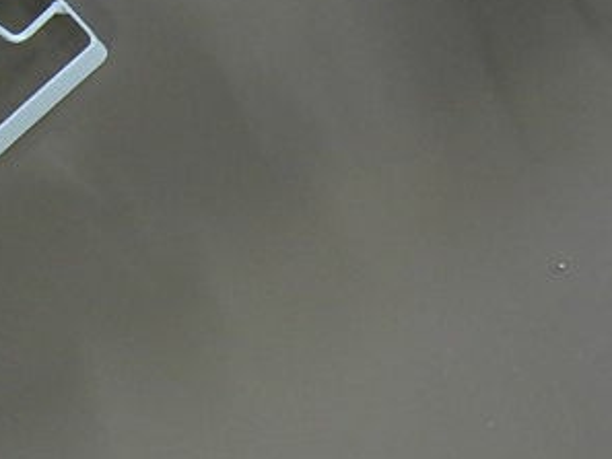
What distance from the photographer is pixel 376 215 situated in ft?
1.344

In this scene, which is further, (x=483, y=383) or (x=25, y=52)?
(x=25, y=52)

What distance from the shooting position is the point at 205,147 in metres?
0.430

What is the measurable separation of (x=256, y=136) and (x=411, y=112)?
6.8 centimetres

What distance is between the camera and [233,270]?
415 millimetres

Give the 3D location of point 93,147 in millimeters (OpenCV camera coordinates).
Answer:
(-92, -35, 440)

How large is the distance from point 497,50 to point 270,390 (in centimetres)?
17.5

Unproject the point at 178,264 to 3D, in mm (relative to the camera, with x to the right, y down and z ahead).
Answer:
(-54, 15, 420)

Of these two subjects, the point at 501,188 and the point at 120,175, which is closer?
the point at 501,188

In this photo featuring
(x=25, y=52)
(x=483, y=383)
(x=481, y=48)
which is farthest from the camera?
(x=25, y=52)

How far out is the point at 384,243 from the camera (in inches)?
15.97

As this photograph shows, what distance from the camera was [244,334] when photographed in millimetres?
407

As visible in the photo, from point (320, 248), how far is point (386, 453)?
0.092 m

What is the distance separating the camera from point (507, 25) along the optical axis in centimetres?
41.9

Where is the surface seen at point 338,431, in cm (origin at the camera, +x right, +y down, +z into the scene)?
(1.3, 8.3, 39.0)

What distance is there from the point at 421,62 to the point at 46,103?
0.166m

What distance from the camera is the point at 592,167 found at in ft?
1.305

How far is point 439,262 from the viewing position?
15.73 inches

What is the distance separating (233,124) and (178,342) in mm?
98

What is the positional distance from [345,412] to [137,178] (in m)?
0.138

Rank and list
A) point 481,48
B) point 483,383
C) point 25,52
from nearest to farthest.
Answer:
point 483,383 → point 481,48 → point 25,52

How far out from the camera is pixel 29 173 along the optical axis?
0.442m

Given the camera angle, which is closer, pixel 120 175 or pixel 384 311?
pixel 384 311
